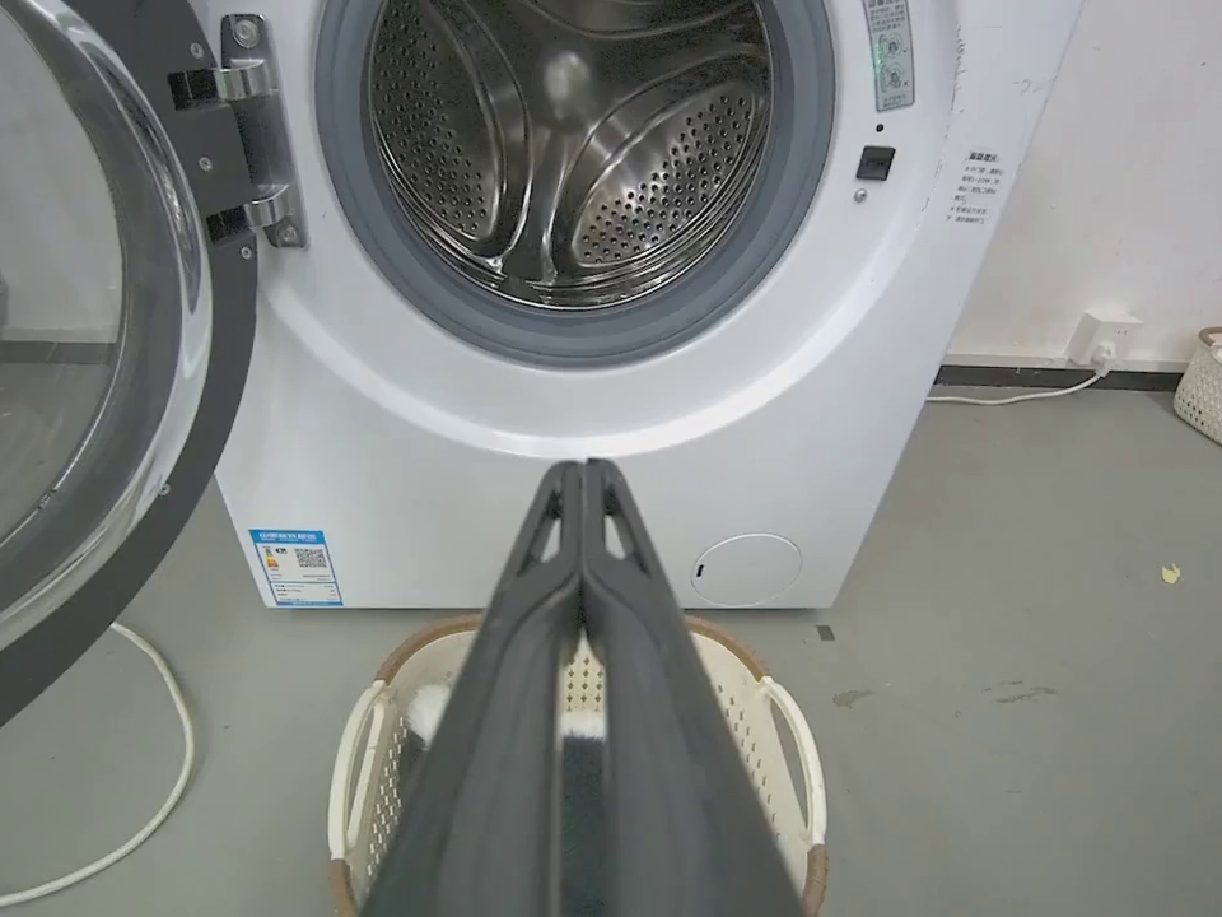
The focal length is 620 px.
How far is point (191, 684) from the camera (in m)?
0.598
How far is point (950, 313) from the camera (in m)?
0.471
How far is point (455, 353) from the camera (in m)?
0.497
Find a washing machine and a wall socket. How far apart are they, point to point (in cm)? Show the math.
Washing machine: at (414, 243), depth ≈ 45.6 cm
Wall socket: at (1109, 322), depth ≈ 105.8 cm
Gap across the image ≈ 103.6 cm
Depth gap = 105.8 − 45.6 = 60.2 cm
Straight-line distance = √(gap across the image² + depth gap²) = √(103.6² + 60.2²) = 119.8 cm
